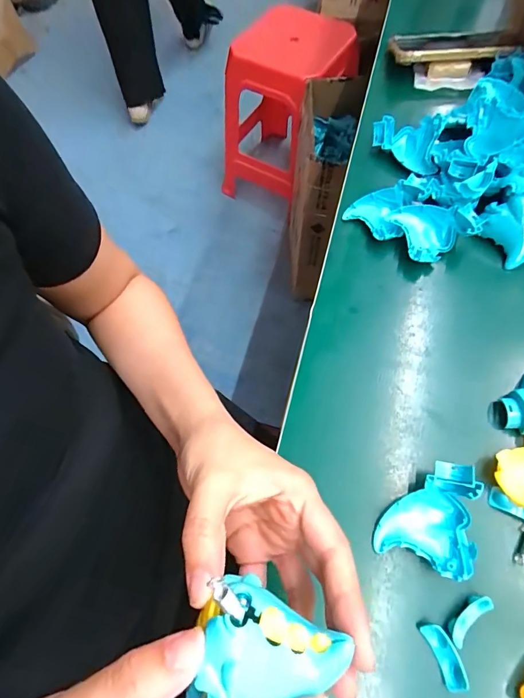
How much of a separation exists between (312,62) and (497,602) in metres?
1.185

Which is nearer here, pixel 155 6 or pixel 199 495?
pixel 199 495

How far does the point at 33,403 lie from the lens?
231 millimetres

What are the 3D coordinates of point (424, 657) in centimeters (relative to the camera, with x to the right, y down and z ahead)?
(10.0, 19.0, 23.6)

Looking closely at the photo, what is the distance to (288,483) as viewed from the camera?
0.203 metres

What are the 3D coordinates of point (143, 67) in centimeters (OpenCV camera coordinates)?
(-41.4, -97.9, 133.6)

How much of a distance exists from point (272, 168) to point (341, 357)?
0.976m

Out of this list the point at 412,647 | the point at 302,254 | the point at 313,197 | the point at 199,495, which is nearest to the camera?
the point at 199,495

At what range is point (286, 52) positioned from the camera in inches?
39.22

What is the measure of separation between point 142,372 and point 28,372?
9.7cm

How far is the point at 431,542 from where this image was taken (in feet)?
0.835

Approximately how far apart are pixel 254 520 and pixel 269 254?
1.067 metres

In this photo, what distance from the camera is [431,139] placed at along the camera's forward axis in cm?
38.7

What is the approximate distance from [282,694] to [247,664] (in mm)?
18

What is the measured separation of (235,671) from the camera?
14.1 centimetres

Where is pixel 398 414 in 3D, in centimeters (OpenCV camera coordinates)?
(10.6, 5.1, 29.7)

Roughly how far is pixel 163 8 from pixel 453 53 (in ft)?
4.876

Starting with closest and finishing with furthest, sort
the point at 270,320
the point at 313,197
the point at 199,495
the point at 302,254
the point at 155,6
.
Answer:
the point at 199,495
the point at 313,197
the point at 302,254
the point at 270,320
the point at 155,6

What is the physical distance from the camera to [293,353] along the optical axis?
1071 millimetres

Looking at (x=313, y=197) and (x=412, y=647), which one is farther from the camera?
(x=313, y=197)

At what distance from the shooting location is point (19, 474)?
23.1 centimetres

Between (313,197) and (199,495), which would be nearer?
(199,495)

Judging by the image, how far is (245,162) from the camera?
1.161 m
